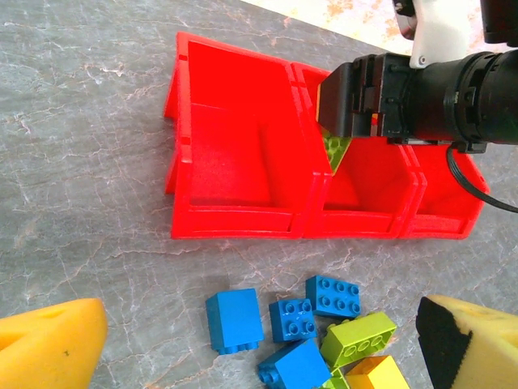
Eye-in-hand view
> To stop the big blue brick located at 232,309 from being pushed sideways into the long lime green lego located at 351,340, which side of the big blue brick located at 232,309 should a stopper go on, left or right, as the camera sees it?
right
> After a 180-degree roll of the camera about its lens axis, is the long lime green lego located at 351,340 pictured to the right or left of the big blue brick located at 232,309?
left
